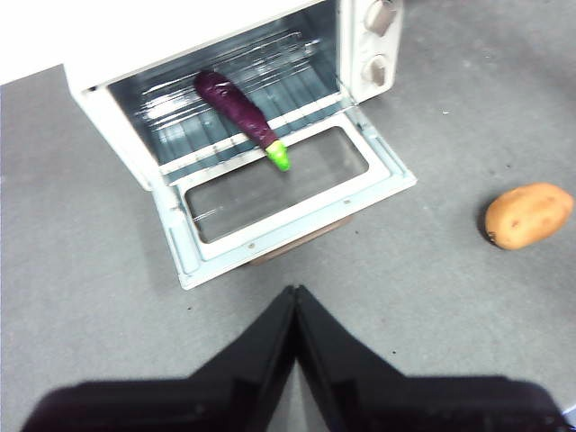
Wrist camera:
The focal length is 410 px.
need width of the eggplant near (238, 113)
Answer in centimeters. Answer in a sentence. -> For the eggplant near (238, 113), the width is 3.3 cm.
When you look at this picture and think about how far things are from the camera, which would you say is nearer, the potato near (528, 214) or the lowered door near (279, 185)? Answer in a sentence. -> Comparing how far the potato near (528, 214) and the lowered door near (279, 185) are from the camera, the nearer is the potato.
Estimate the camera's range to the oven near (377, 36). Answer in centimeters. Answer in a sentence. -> Measured from the camera, the oven near (377, 36) is 47.9 cm away.
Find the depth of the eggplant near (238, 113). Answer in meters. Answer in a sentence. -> Relative to the camera, the eggplant near (238, 113) sits at a depth of 0.462 m.
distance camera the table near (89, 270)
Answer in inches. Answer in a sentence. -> The depth of the table near (89, 270) is 20.4 in.
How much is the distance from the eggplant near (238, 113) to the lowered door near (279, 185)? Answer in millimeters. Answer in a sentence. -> A straight line from the eggplant near (238, 113) to the lowered door near (279, 185) would be 123 mm long.
